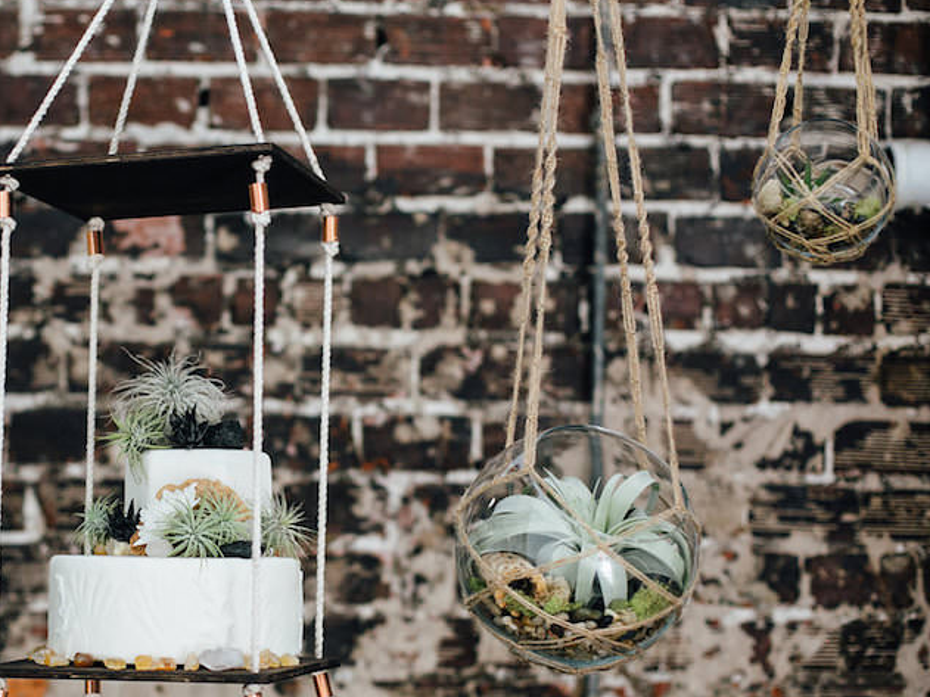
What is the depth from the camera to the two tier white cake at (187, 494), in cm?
107.4
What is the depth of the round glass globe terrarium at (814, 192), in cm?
127.0
